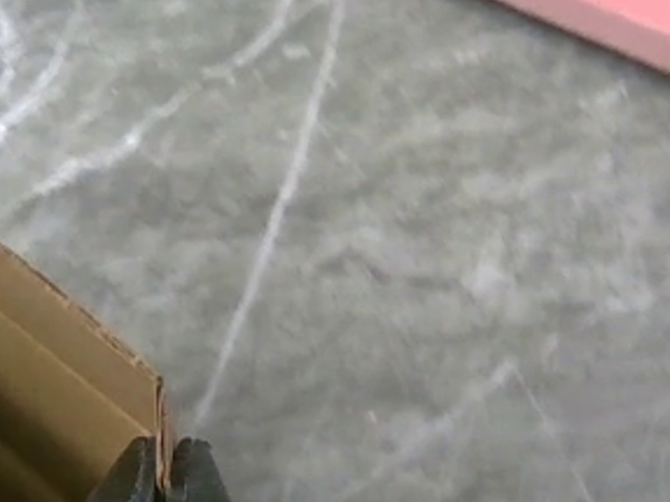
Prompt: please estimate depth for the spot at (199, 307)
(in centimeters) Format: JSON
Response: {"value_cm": 29.2}

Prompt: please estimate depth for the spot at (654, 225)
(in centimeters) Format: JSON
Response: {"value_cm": 30.4}

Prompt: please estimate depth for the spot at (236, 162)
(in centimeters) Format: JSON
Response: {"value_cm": 31.6}

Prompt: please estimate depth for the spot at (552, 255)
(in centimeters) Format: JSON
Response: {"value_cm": 29.9}

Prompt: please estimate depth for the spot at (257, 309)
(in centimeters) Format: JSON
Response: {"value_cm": 29.2}

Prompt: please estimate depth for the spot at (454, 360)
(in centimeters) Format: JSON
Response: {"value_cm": 28.4}

